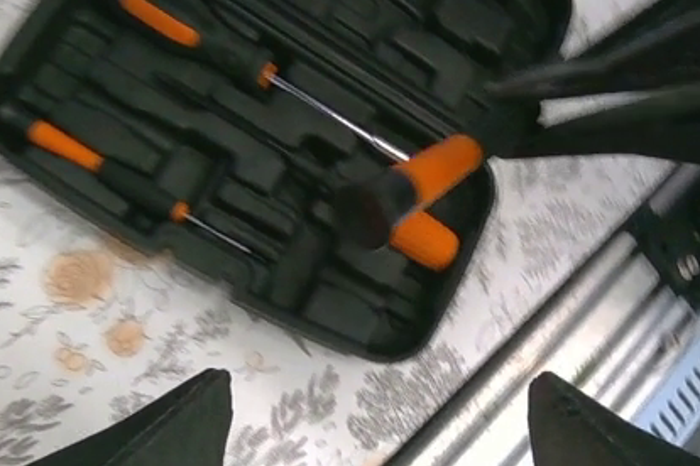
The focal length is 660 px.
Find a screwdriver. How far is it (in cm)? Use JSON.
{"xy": [120, 179], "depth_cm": 31.7}
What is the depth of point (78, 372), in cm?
32.0
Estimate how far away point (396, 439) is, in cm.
37.1
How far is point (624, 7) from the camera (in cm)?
49.3
